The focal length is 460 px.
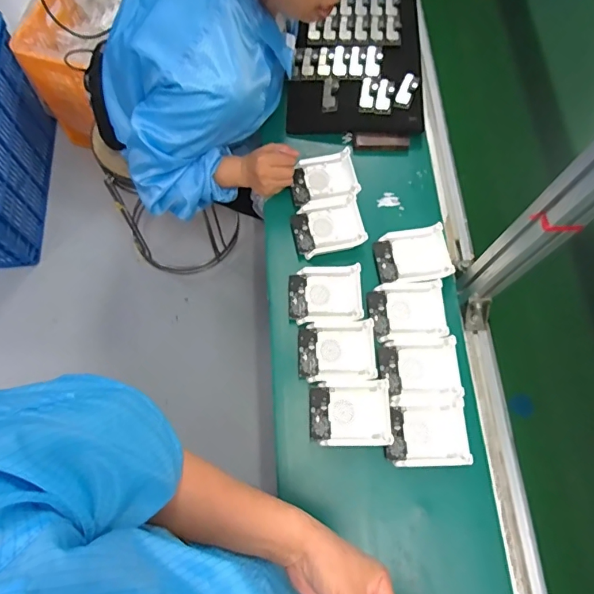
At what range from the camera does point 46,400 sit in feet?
1.03

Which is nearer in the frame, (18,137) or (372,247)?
(372,247)

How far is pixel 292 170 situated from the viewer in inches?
30.46

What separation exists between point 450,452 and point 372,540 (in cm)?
16.2

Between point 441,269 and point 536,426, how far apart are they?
0.909 feet

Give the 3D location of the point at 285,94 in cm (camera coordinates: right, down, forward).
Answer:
(-2.1, -38.8, 87.7)

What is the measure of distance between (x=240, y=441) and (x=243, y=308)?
426 mm

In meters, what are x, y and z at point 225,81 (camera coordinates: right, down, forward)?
(-0.105, -0.319, 0.679)

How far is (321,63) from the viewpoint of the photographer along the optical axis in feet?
2.91

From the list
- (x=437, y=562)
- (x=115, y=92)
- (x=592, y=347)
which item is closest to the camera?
(x=437, y=562)

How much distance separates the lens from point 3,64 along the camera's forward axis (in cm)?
146.1

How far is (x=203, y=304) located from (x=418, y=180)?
3.118ft

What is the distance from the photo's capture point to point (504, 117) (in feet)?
3.52

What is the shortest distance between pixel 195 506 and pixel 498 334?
1.763 ft

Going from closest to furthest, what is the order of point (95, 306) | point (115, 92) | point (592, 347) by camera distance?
point (592, 347), point (115, 92), point (95, 306)

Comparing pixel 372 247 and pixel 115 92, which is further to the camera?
pixel 115 92

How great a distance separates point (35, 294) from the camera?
1.51m

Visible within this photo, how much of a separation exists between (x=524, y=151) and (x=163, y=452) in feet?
3.35

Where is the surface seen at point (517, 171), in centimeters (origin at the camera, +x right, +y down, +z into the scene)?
(49.9, -28.5, 104.1)

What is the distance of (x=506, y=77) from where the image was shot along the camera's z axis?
1.08 meters

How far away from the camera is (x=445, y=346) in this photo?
0.69 m

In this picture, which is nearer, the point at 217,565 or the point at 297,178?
the point at 217,565

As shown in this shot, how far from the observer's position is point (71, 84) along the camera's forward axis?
149.1 cm
